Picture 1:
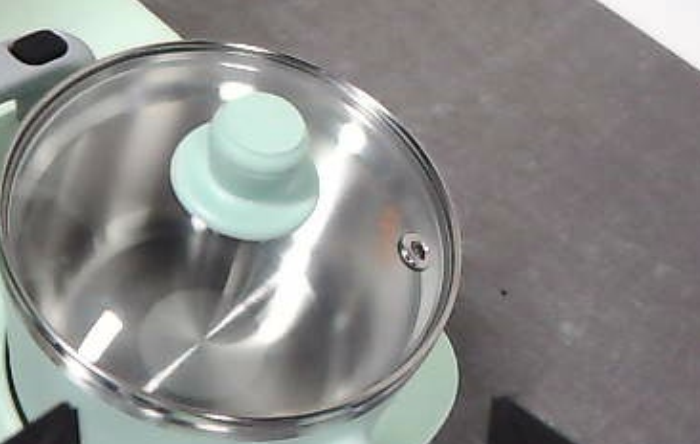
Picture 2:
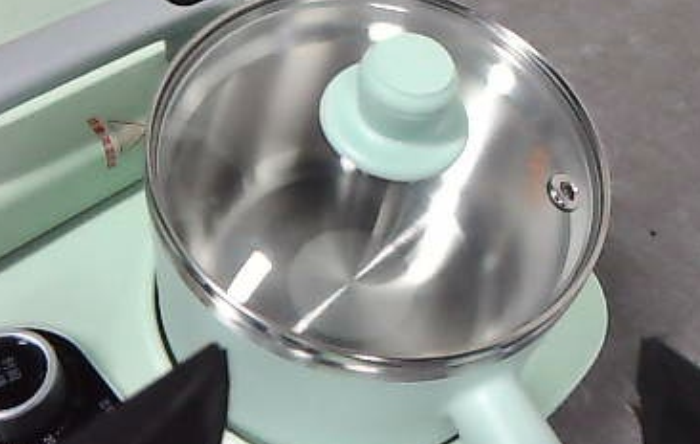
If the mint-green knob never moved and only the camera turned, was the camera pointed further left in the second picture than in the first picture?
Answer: yes
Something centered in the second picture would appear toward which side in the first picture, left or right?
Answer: left
